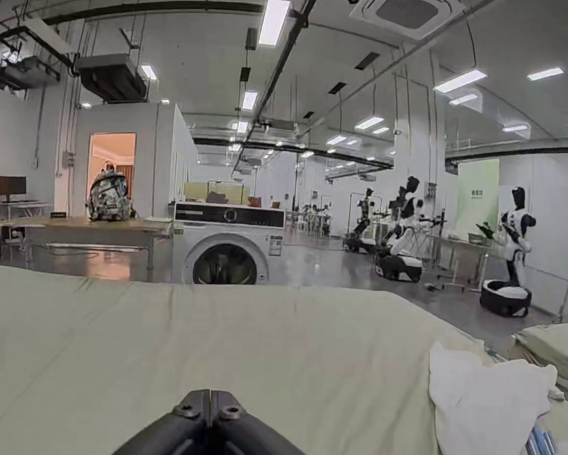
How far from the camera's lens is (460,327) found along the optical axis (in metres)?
2.481

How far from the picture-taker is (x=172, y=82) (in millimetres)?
7682

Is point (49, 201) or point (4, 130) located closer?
point (4, 130)

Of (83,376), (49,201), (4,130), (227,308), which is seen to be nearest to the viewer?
(83,376)

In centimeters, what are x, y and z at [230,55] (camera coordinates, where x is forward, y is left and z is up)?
(745.3, 123.5, 499.0)

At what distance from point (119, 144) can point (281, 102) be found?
4889 mm

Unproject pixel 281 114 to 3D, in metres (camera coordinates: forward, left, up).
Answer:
(8.550, -0.041, 3.432)

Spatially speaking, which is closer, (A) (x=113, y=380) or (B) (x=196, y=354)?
(A) (x=113, y=380)

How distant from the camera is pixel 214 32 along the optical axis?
20.060 ft

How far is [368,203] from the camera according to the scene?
6.861m

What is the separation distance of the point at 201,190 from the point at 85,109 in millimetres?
3611

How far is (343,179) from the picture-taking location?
7.801 metres

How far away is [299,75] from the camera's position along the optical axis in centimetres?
844.5

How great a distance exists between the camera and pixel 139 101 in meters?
5.697

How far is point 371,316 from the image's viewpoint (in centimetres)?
82.6

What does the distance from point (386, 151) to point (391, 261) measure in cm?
521.6

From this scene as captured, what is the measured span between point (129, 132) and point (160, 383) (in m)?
6.654

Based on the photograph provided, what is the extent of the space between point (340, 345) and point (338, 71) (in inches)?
364.39

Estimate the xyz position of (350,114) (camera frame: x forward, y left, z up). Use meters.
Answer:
(8.404, -2.120, 3.383)

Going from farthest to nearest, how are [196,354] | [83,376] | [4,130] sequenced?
[4,130]
[196,354]
[83,376]

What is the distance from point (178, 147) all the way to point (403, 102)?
562.6 cm

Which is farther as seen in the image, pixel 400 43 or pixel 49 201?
pixel 400 43

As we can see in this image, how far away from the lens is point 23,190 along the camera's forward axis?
4.023 meters
